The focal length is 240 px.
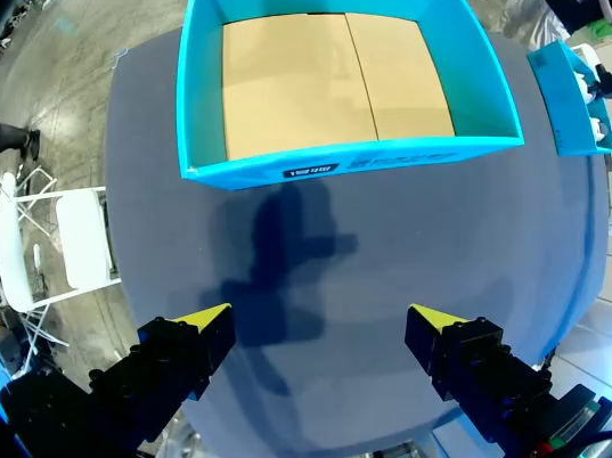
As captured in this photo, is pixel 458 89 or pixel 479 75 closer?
pixel 479 75

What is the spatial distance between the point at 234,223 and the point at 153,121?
0.705ft

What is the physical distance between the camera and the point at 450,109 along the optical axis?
12.23 inches

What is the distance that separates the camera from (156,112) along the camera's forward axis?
0.961 feet

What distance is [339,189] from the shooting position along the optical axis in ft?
1.054

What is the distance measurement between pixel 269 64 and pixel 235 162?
223 millimetres

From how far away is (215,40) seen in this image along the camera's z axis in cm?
25.3

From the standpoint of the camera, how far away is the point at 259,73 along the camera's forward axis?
0.294 m

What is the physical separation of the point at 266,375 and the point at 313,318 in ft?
0.453

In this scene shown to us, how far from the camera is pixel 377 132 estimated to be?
0.313 meters

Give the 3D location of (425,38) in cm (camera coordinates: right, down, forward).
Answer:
(21.1, -34.4, 29.2)

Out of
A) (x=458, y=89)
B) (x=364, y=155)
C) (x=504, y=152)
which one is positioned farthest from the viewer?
(x=504, y=152)

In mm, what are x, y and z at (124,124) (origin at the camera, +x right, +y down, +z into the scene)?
(-308, -167, 291)

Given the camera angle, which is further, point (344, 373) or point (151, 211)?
point (344, 373)

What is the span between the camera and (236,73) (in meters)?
0.292

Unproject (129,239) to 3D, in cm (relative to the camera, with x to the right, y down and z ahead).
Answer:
(-28.5, 2.1, 31.2)

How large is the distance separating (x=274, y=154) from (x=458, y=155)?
0.242 metres

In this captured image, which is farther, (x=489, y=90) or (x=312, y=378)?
(x=312, y=378)

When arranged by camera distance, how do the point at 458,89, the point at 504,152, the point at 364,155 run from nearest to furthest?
the point at 364,155
the point at 458,89
the point at 504,152

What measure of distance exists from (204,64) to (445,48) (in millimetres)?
363

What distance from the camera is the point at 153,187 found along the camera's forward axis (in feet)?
1.003

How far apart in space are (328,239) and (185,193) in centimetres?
21.4

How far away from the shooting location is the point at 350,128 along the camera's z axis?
0.311m
